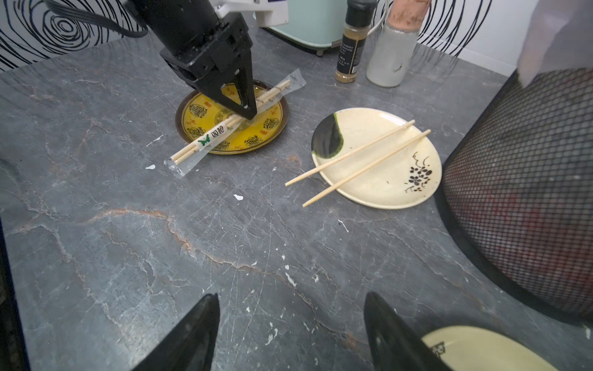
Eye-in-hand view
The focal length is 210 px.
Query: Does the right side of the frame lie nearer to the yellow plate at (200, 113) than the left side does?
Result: no
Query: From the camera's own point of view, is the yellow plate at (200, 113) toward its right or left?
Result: left
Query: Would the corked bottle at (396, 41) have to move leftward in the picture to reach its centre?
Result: yes
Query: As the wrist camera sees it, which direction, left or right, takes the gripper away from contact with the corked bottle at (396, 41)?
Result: left
